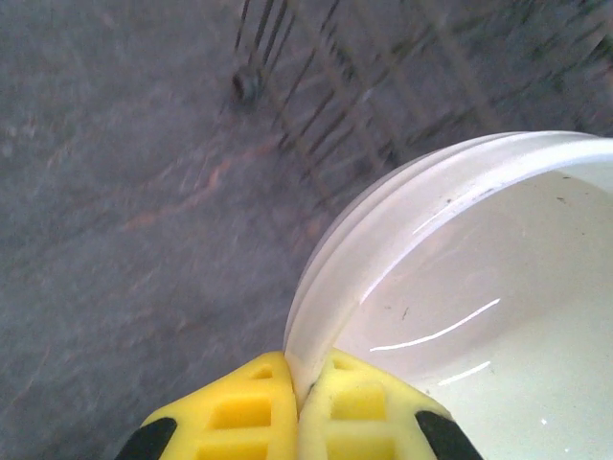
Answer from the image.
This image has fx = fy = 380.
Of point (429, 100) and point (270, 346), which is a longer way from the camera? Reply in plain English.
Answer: Point (429, 100) is further away.
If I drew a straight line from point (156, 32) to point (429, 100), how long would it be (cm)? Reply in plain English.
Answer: Roughly 33.2 cm.
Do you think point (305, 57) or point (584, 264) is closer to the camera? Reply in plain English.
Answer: Point (584, 264) is closest.
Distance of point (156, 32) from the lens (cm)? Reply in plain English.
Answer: It's 38.6 cm away.
